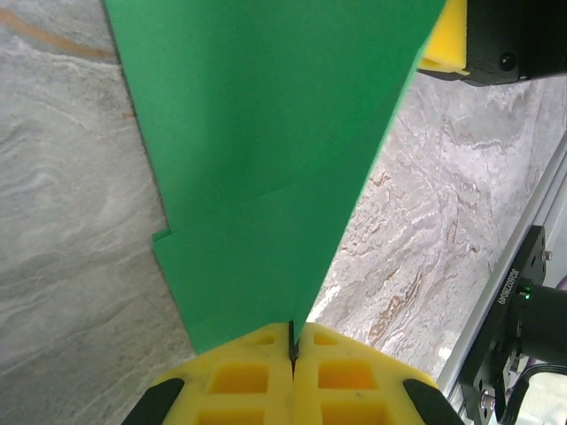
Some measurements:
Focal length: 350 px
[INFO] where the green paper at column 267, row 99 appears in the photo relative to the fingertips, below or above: above
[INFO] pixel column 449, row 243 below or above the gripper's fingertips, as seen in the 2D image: above
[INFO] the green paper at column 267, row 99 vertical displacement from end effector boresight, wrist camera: 6 cm up
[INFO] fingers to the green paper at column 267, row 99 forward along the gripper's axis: 2 cm
